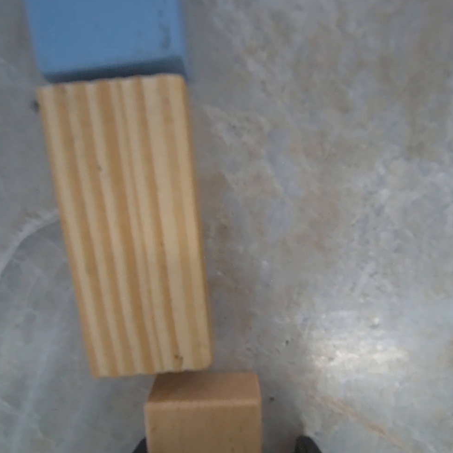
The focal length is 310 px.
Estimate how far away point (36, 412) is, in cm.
9.0
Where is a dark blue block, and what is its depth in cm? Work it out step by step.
Position in the image: (106, 30)
Edge pixels: (30, 35), (184, 26)
Size in the image = √((184 - 30)² + (35 - 26)²) = 154 px
True size ≈ 2.9 cm
Depth = focal length · true size / size in the image = 310 · 2.9 / 154 = 5.8 cm
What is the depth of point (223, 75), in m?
0.071
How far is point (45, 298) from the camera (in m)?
0.082
